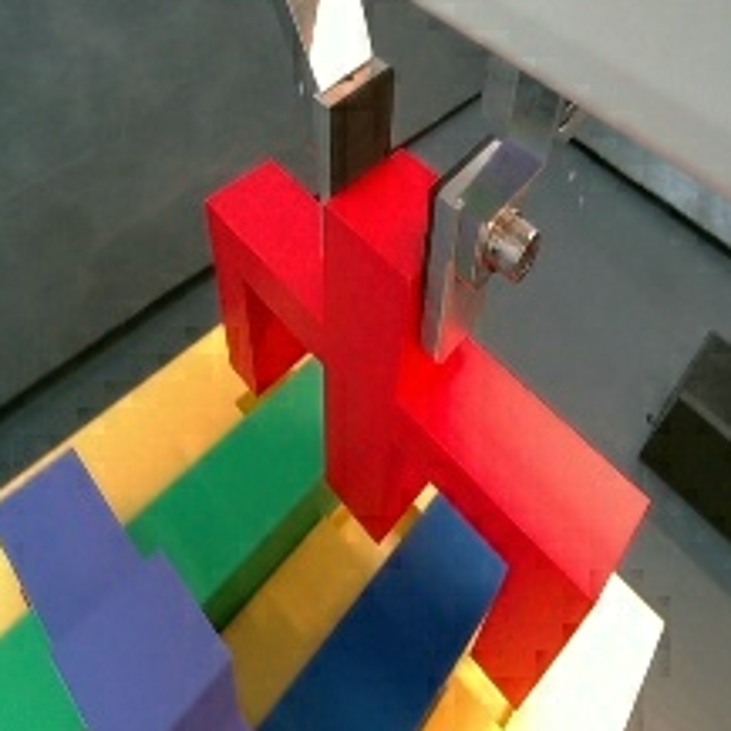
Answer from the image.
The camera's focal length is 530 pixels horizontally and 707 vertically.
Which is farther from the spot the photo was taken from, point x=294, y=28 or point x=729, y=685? point x=729, y=685
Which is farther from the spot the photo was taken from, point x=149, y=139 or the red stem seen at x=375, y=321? point x=149, y=139
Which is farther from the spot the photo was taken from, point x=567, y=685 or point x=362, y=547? point x=362, y=547
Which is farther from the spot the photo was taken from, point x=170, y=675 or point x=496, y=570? point x=496, y=570
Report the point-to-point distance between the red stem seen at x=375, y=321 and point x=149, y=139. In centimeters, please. 26.9
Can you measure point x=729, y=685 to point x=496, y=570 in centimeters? 17.2
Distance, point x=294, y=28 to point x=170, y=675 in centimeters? 11.5
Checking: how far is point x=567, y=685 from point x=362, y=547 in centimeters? 9.8
